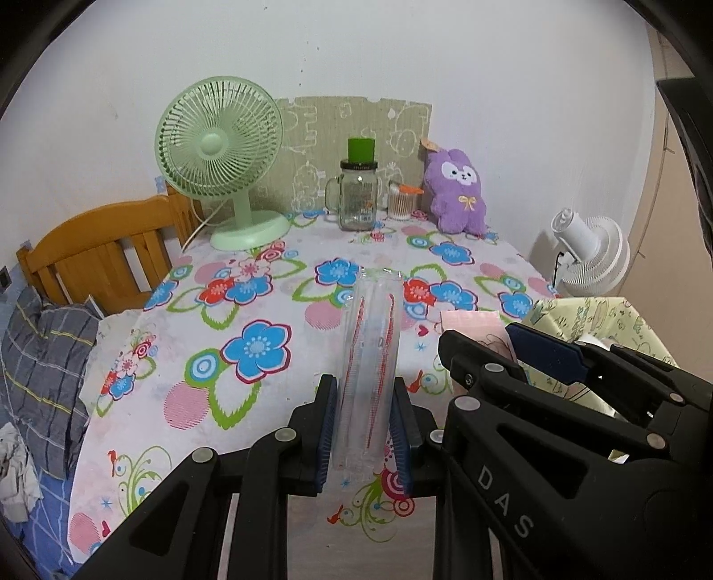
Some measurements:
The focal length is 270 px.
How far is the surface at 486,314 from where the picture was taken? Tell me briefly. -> Looking through the camera, the surface at 486,314 is about 14.4 centimeters away.
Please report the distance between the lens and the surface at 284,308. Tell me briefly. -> The estimated depth of the surface at 284,308 from the camera is 35.2 centimeters.
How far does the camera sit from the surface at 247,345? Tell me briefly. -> Relative to the camera, the surface at 247,345 sits at a depth of 30.0 centimeters.
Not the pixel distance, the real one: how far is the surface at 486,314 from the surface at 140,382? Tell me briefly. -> The distance separating the surface at 486,314 and the surface at 140,382 is roughly 35.7 centimeters.
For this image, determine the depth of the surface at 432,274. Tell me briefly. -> The camera sees the surface at 432,274 at a depth of 42.6 centimeters.
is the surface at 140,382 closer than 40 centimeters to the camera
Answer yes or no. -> Yes
